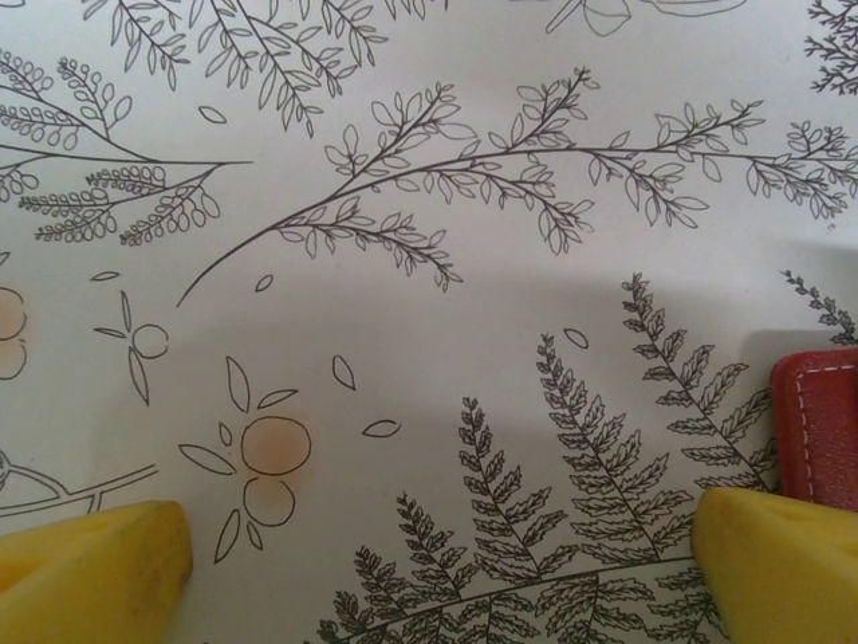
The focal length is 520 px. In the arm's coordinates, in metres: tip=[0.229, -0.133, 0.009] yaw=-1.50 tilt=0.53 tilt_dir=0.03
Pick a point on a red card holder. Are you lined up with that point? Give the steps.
Red card holder: at (814, 383)
Where the gripper would land: (443, 514)
Gap right in the image ≈ 0.062 m
Gap up in the image ≈ 0.023 m
Image right, in the arm's axes = (cos(yaw), sin(yaw)) = (cos(-1.50), sin(-1.50)) = (0.071, -0.997)
Image up, in the arm's axes = (-sin(yaw), cos(yaw)) = (0.997, 0.071)
Move = gap right × image right + gap up × image up = 0.062 × (0.071, -0.997) + 0.023 × (0.997, 0.071) = (0.027, -0.060) m
Target = tip + move = (0.229, -0.133) + (0.027, -0.060) = (0.256, -0.193) m
Distance to move = √(0.027² + (-0.060)²) = 0.066 m
Lined up (within 0.02 m)? 0.066 ≥ 0.02, so no
